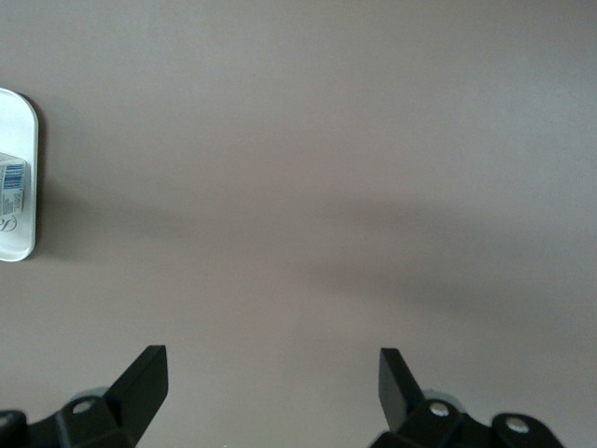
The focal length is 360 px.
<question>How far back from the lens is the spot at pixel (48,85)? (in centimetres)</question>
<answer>Approx. 42.1 cm.</answer>
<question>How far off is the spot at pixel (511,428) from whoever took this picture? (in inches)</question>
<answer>Approx. 3.7 in.</answer>
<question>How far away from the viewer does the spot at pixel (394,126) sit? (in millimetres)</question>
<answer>Approx. 422 mm.</answer>
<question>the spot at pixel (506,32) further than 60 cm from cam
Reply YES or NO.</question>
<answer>NO.</answer>
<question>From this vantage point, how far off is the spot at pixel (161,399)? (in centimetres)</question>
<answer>Approx. 14.2 cm.</answer>
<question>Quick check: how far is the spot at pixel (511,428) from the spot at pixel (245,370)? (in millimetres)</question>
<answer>Approx. 481 mm.</answer>
